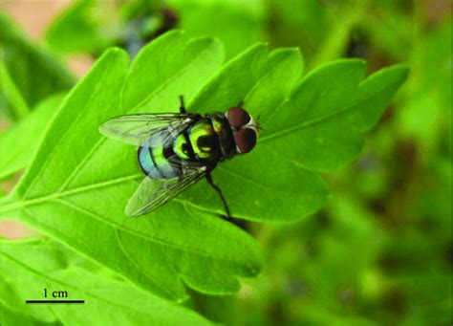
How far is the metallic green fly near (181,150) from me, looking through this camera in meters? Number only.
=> 0.092
